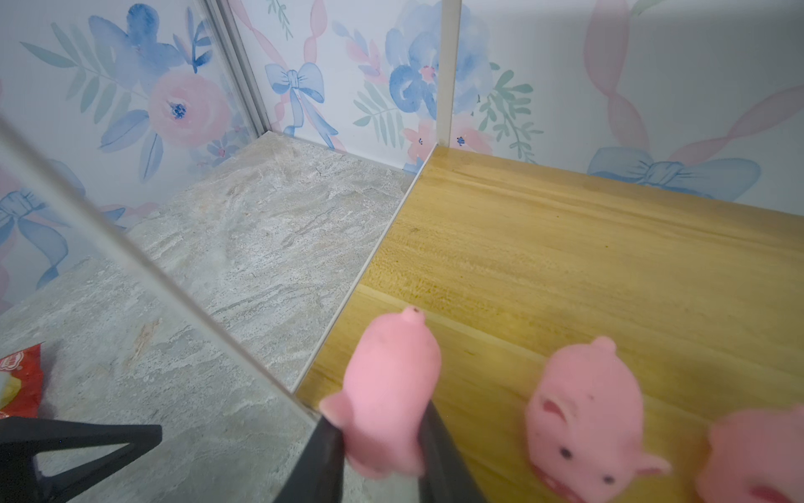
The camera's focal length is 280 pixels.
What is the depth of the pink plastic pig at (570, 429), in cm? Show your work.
Actual size ~ 3.8 cm
Opposite edges: (528, 446), (642, 402)
Apparent size = sqrt((642 - 528)**2 + (446 - 402)**2) = 122 px
Distance = focal length * actual size / apparent size = 280 * 3.8 / 122 = 8.7 cm
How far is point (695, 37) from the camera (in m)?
0.25
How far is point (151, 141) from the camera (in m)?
0.49
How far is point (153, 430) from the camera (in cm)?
20.1
